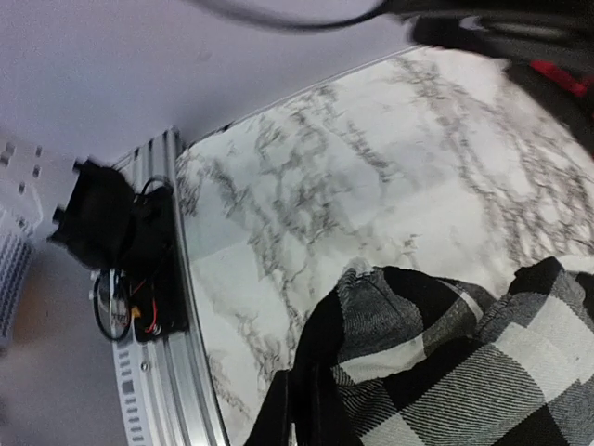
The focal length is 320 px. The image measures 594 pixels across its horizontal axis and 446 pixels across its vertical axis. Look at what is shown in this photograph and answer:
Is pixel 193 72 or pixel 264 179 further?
pixel 193 72

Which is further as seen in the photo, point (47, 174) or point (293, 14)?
point (293, 14)

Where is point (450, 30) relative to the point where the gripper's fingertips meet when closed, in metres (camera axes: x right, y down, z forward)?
(0.078, -0.145, 0.031)

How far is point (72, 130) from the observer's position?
1.399 feet

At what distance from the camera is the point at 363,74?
1.307 feet

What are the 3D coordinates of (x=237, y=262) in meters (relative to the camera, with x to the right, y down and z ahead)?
(-0.054, 0.043, 0.324)

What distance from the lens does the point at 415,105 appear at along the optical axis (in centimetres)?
34.8

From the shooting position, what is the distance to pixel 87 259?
25.8cm

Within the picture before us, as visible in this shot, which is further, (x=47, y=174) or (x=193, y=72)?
(x=193, y=72)

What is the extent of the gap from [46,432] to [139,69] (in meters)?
0.54

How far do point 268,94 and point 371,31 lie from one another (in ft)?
0.59

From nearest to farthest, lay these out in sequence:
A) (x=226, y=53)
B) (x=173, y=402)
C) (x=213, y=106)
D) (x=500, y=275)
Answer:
(x=500, y=275)
(x=173, y=402)
(x=226, y=53)
(x=213, y=106)

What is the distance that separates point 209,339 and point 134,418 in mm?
134

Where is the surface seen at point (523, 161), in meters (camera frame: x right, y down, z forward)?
(0.248, -0.062, 0.272)

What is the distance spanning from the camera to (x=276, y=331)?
0.914 ft

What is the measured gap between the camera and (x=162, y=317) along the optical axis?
310 mm

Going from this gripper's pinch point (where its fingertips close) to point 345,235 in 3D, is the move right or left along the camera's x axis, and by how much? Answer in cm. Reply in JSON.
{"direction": "right", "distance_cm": 5.2}

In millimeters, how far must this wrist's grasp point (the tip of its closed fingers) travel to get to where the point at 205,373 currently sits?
224

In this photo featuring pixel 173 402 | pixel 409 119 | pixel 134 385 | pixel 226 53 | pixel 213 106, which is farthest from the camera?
pixel 213 106

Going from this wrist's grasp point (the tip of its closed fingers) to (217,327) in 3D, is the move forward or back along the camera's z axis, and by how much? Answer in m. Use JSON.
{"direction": "forward", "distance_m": 0.203}

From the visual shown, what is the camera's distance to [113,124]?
1.451 ft

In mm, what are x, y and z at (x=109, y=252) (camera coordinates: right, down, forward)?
(-162, 29, 258)

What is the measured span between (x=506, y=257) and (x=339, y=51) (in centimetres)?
34.4

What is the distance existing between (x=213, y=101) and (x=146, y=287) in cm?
28.5

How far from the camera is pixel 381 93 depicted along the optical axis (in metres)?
0.37

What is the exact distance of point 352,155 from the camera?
34.1 centimetres

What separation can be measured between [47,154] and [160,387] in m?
0.25
